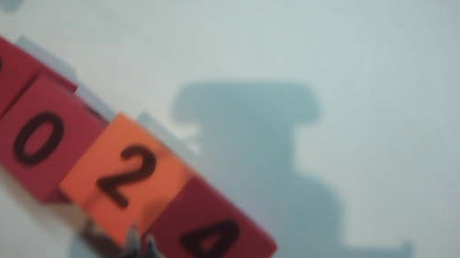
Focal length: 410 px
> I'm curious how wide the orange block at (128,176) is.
4.9 cm
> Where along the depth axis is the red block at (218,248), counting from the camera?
18.7 cm
